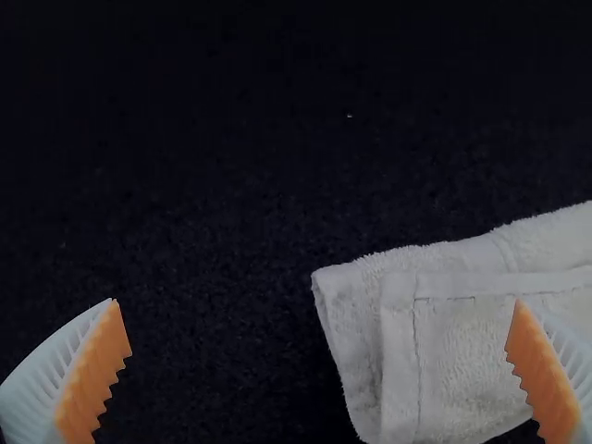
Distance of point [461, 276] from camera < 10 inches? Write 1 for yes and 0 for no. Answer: 1
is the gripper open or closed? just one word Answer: open
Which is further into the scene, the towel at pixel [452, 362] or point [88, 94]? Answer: point [88, 94]
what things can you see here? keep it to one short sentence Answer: a folded white cloth, a dark surface and two white and orange gripper fingers.
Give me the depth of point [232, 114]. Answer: 11.0 inches
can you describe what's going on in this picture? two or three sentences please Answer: a folded white cloth with stitched hems lies on a dark, almost black surface at the lower right. two gripper fingers with white ribs and orange pads reach in from the bottom left and right, and the right one overlaps the cloth in view. the rest of the scene is mostly plain dark surface.
